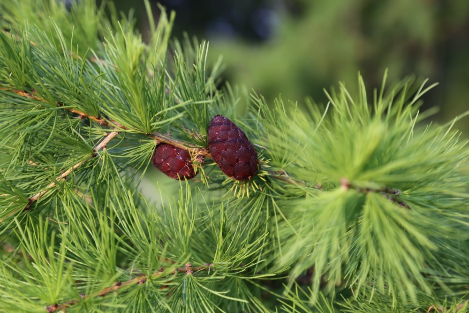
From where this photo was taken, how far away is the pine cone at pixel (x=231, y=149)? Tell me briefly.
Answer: Maybe 23 cm.
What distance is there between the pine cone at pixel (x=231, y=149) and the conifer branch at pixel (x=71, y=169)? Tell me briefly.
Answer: roughly 6 cm
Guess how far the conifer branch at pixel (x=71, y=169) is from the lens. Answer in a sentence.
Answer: It's about 22 cm away.
